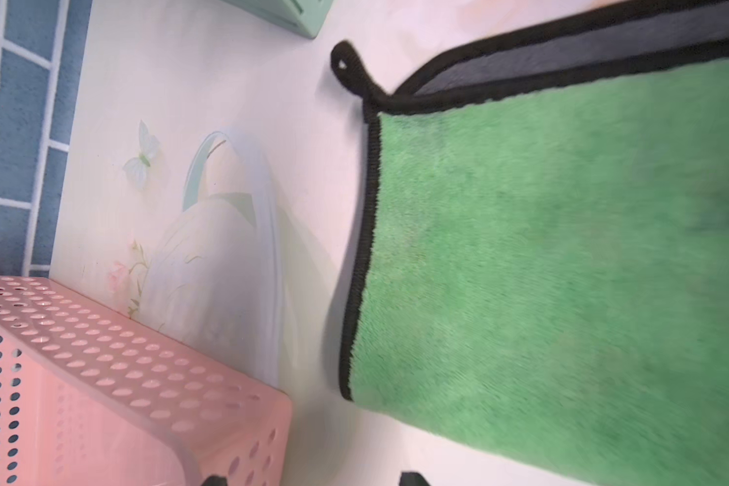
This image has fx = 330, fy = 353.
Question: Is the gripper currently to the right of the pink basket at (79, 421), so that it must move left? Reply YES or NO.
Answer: YES.

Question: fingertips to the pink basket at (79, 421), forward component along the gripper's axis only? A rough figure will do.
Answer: Looking down the gripper's axis, the fingertips are behind the pink basket at (79, 421) by 16 centimetres.

